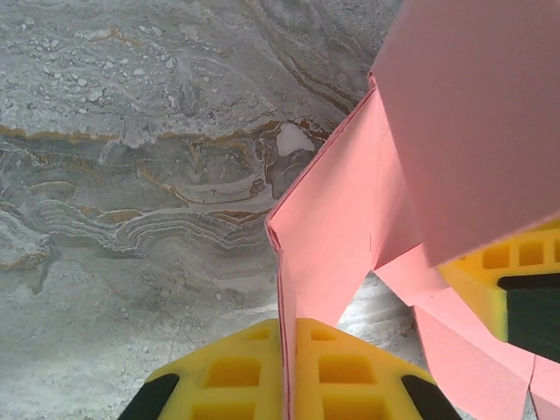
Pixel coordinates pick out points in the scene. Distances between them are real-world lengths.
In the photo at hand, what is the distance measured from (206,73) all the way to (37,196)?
0.313 ft

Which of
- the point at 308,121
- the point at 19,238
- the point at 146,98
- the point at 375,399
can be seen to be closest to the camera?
the point at 375,399

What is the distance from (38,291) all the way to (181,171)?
0.08 m

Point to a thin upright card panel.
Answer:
[337,227]

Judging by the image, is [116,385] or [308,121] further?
[308,121]

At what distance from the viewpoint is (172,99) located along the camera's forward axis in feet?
0.54

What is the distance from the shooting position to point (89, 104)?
0.15 meters

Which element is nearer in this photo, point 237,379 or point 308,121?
point 237,379

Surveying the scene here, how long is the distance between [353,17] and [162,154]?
148mm

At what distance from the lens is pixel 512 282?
116 mm

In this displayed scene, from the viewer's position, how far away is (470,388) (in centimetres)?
18.5

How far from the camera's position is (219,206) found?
167mm

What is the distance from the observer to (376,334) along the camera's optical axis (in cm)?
18.9

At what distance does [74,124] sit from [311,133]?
0.377ft

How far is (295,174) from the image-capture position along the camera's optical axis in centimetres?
18.4

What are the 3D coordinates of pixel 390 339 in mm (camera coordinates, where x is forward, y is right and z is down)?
(192, 60, 73)

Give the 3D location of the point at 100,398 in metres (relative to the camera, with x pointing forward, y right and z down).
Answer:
(0.139, -0.075, 0.077)

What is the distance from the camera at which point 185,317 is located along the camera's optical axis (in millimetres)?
155
